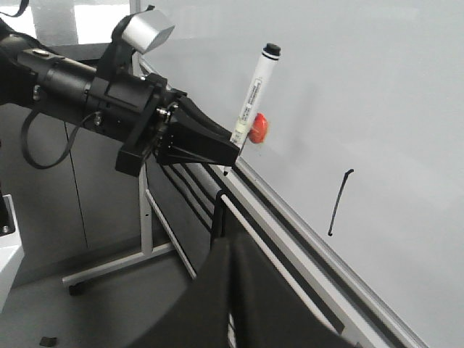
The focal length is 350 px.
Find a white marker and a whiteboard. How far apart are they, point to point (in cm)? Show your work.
White marker: at (270, 56), depth ~ 27.8 cm
Whiteboard: at (363, 97), depth ~ 32.4 cm
Offset in the image plane ~ 9.2 cm
Depth offset = 32.4 - 27.8 = 4.6 cm
Straight-line distance = sqrt(offset in the image plane**2 + depth offset**2) = sqrt(9.2**2 + 4.6**2) = 10.3 cm
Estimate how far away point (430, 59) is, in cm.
26.7
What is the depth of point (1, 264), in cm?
45.7
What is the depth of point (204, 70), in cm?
58.3
